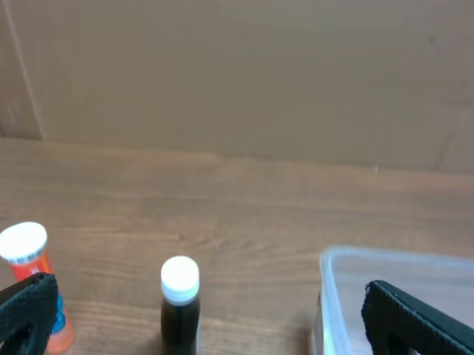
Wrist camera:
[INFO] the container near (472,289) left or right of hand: Right
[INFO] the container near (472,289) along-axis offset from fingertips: 151 mm
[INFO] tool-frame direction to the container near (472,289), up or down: Down
